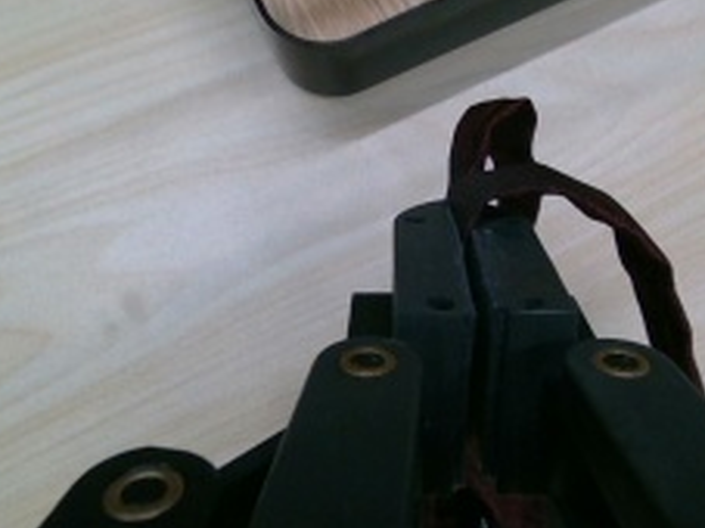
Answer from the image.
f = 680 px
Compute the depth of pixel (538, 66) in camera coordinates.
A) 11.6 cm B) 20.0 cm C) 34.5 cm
B)
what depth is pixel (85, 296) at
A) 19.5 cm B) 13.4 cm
A)
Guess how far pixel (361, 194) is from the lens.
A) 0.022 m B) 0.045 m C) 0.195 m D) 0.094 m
C)
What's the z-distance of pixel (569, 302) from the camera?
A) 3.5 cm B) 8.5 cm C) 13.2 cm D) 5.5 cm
B)
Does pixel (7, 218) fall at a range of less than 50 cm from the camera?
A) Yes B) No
A)
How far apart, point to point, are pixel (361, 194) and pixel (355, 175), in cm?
0.6 cm
